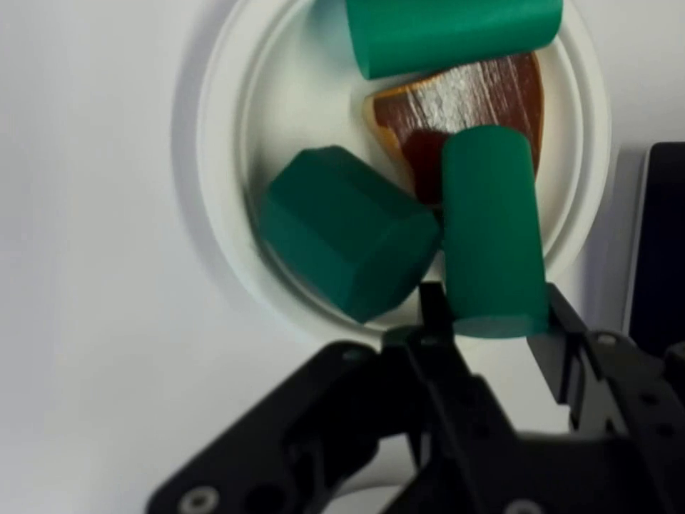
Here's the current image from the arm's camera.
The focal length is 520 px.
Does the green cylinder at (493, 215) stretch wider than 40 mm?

No

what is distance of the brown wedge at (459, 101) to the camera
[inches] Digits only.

6.8

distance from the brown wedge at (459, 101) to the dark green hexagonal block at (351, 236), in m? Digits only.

0.064

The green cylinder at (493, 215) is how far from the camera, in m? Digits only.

0.151

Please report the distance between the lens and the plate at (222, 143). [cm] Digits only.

16.2

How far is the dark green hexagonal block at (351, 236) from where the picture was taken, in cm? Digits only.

14.4

